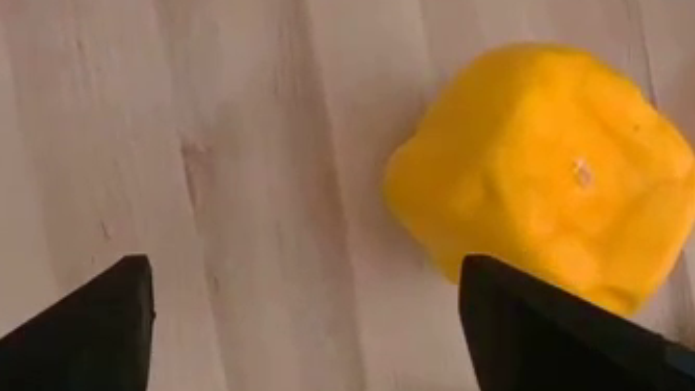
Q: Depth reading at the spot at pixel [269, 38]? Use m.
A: The camera is separated from the spot at pixel [269, 38] by 0.222m.
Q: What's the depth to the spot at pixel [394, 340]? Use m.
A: The estimated depth of the spot at pixel [394, 340] from the camera is 0.241m.
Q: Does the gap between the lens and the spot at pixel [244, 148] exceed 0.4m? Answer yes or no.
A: No.
